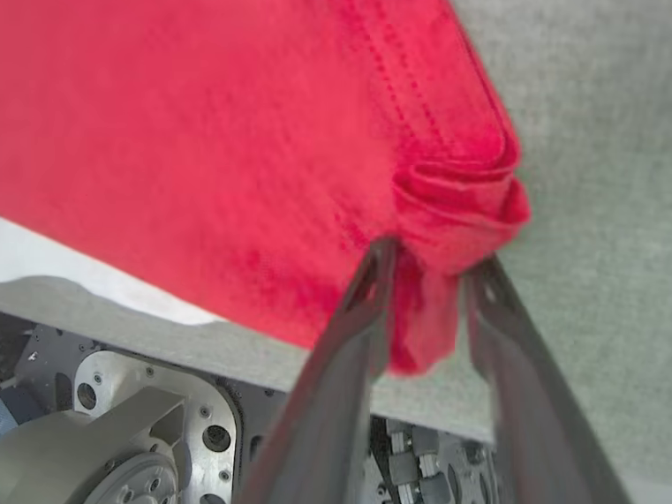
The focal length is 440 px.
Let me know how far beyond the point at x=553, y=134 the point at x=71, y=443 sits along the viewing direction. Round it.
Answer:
~26cm
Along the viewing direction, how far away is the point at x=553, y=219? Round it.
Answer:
~9cm
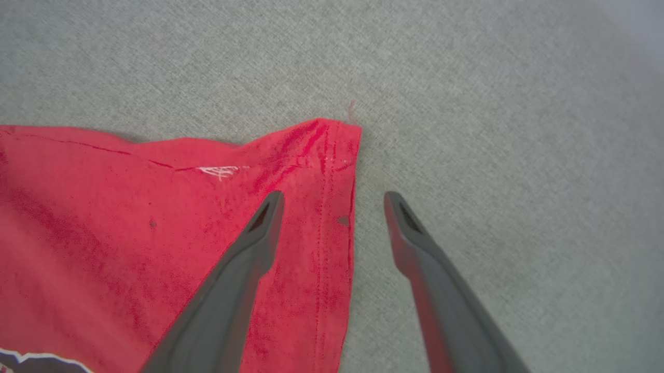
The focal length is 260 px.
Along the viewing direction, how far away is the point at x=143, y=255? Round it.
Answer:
~15cm
